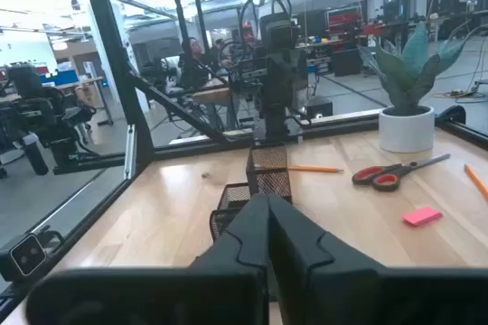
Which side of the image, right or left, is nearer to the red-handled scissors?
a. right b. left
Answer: a.
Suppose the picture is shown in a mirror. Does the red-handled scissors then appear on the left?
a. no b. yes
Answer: b.
